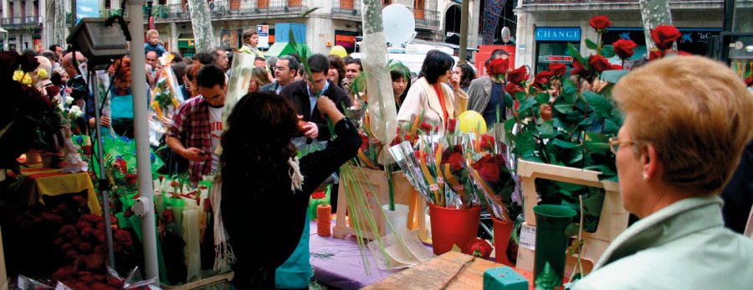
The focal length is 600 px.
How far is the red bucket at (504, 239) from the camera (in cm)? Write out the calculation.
Edge pixels: (503, 220), (504, 264)
Real span ≈ 18.7 cm
Apparent span = √((504 - 503)² + (264 - 220)²) = 44 px
Distance from the camera = focal length × real span / apparent span = 600 × 18.7 / 44 = 255.0 cm
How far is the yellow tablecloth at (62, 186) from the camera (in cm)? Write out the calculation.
Edge pixels: (21, 173), (95, 191)
Real span ≈ 36.2 cm
Apparent span = √((95 - 21)² + (191 - 173)²) = 76 px
Distance from the camera = focal length × real span / apparent span = 600 × 36.2 / 76 = 285.8 cm
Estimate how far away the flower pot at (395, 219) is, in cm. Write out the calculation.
Edge pixels: (396, 203), (396, 232)
Real span ≈ 14.1 cm
Apparent span = 232 - 203 = 29 px
Distance from the camera = focal length × real span / apparent span = 600 × 14.1 / 29 = 291.7 cm
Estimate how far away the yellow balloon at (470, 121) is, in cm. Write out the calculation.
Edge pixels: (457, 125), (486, 124)
Real span ≈ 16.8 cm
Apparent span = √((486 - 457)² + (125 - 124)²) = 29 px
Distance from the camera = focal length × real span / apparent span = 600 × 16.8 / 29 = 347.6 cm
